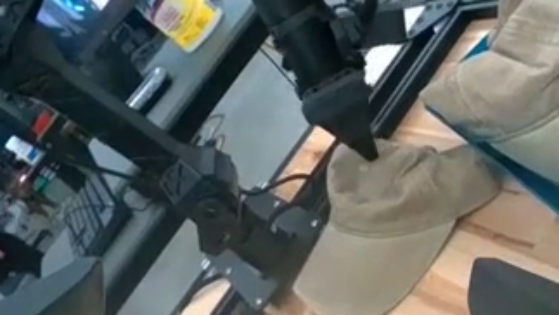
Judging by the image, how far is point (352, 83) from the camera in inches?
18.78

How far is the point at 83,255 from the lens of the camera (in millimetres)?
1054

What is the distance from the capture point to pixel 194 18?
108.3cm

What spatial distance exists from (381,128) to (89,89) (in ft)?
1.118

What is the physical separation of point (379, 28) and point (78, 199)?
3.342ft

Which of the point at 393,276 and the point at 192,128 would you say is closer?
the point at 393,276

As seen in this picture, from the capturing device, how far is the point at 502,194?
0.490 m

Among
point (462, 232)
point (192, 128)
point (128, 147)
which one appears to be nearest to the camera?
point (462, 232)

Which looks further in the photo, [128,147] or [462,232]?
[128,147]

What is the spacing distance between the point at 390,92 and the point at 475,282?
0.626 metres

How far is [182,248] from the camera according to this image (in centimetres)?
94.4

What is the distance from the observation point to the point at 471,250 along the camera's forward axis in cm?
47.4

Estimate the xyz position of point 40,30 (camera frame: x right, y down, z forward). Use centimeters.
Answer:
(-22.7, -12.0, 52.0)

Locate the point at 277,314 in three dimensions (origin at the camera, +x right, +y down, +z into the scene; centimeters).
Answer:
(-0.3, 17.6, 62.0)

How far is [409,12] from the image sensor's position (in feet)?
2.680

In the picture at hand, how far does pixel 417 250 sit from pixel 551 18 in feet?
0.709

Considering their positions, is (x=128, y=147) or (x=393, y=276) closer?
(x=393, y=276)

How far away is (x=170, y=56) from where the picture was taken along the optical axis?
1218mm

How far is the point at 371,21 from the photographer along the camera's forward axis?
1.695ft

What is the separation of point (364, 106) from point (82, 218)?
882mm

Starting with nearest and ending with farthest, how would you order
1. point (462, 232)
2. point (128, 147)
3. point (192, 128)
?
point (462, 232), point (128, 147), point (192, 128)

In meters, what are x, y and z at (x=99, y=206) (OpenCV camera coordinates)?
(-0.382, 0.105, 1.157)

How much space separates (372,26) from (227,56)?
1.672ft
